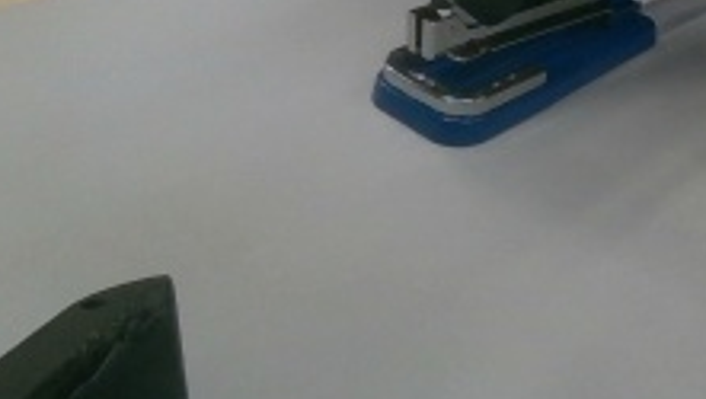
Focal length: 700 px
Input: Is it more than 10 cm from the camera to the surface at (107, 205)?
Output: yes
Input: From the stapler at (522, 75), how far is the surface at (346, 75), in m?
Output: 0.078 m
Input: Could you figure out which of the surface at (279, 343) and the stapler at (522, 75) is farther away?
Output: the stapler at (522, 75)
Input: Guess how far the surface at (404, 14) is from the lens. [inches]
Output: 13.8 in
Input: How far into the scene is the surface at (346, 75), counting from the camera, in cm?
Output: 30.5 cm
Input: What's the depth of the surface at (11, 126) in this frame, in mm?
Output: 286 mm
